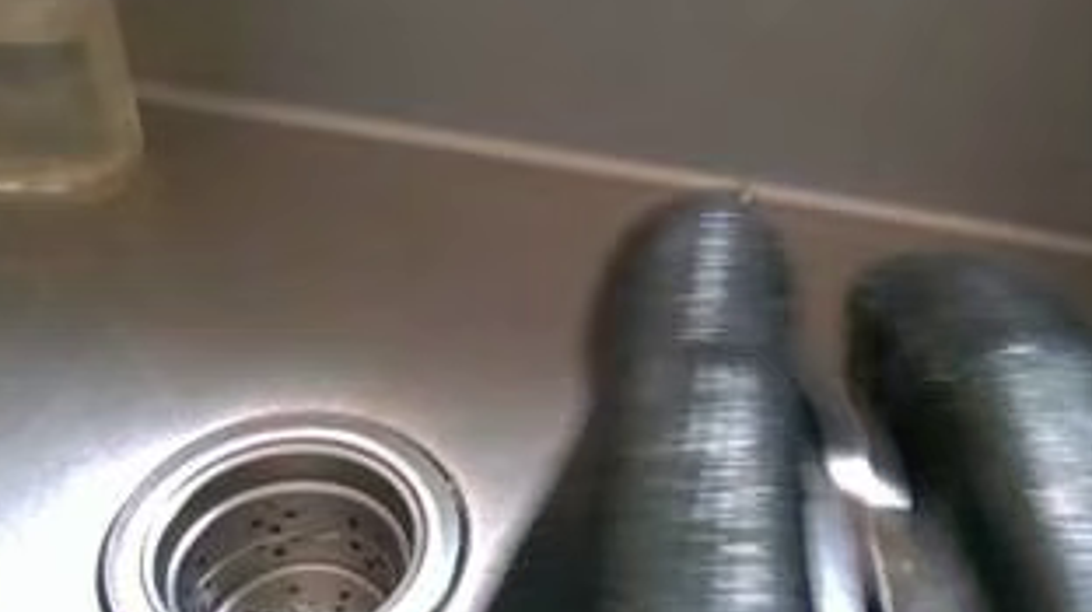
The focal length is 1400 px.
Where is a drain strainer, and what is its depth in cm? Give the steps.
Pixel: (285, 547)
Edges: (103, 554), (460, 554)
Size in the image = 460 - 103 = 357 px
Actual size ≈ 10.7 cm
Depth = focal length · actual size / size in the image = 1400 · 10.7 / 357 = 42.0 cm
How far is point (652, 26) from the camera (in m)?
0.52
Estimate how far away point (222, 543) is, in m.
0.43
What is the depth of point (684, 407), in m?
0.07
